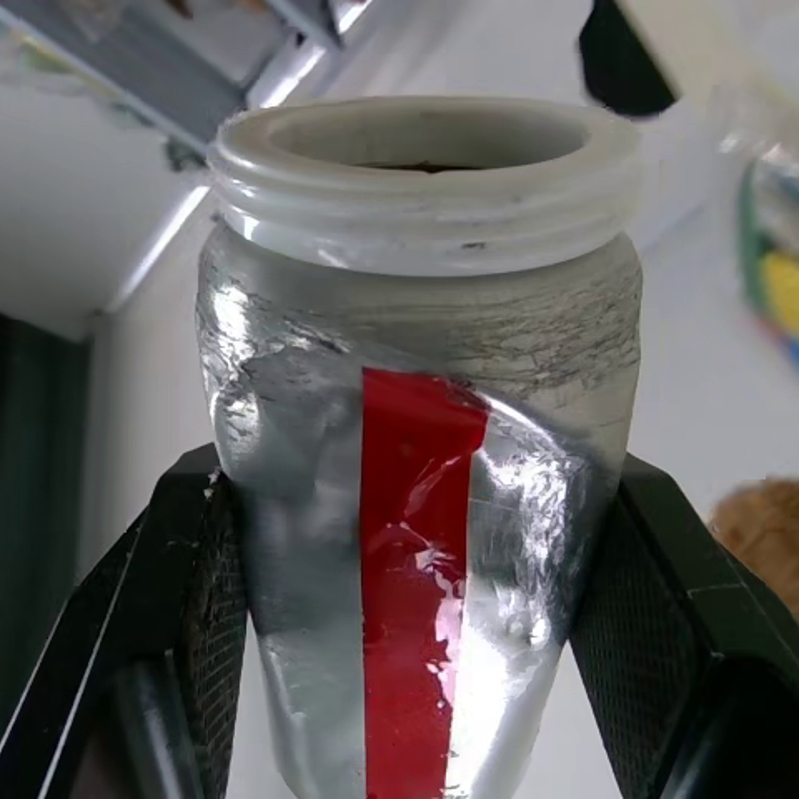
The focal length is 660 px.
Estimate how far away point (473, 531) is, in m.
0.068
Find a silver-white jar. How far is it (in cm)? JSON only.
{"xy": [418, 307], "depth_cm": 5.9}
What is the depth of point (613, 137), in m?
0.064
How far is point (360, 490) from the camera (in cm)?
6.7
